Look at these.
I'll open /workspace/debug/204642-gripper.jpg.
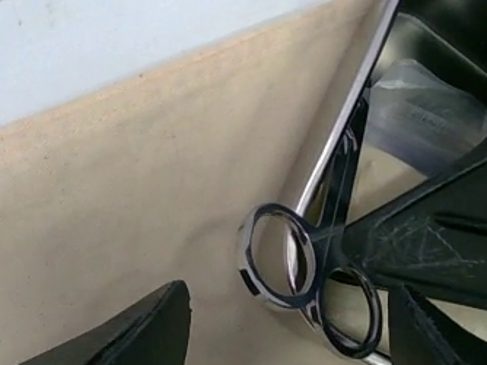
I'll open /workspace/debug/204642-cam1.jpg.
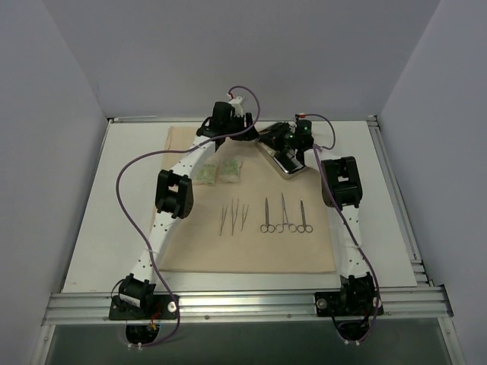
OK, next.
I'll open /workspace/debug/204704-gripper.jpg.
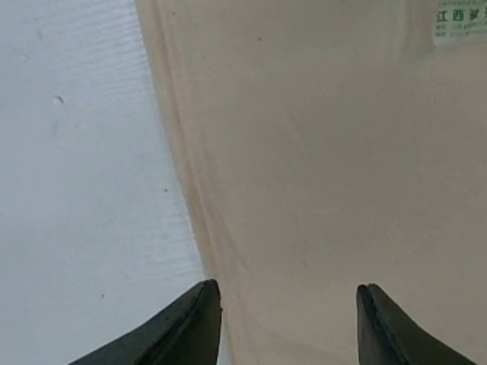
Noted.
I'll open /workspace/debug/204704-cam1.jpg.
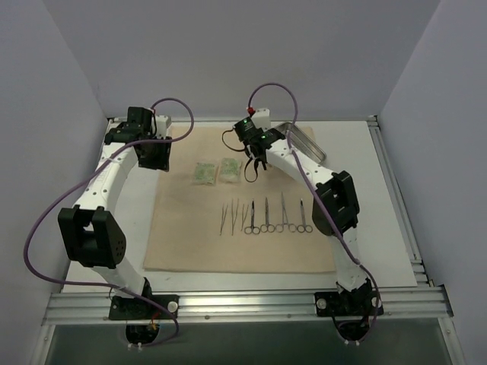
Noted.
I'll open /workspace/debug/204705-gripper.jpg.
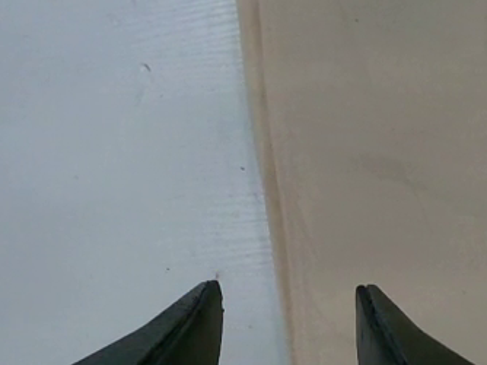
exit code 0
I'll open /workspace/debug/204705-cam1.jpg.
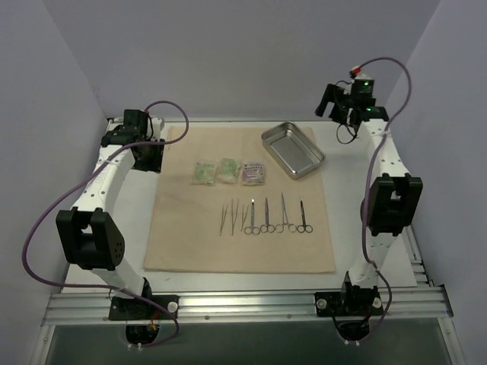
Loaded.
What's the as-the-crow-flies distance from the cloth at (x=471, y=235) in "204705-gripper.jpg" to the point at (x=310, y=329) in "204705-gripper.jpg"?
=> approx 4 inches
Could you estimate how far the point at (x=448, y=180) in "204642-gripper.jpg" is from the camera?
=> Roughly 6 inches.
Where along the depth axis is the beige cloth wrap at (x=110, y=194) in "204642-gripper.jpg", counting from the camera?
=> 7 inches, roughly.
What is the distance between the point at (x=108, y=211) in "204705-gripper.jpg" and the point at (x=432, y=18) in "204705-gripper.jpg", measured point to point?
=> 8 inches
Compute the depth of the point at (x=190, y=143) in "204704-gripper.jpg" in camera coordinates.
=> That's 12 inches.
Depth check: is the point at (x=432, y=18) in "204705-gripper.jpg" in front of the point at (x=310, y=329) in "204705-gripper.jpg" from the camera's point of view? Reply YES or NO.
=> YES
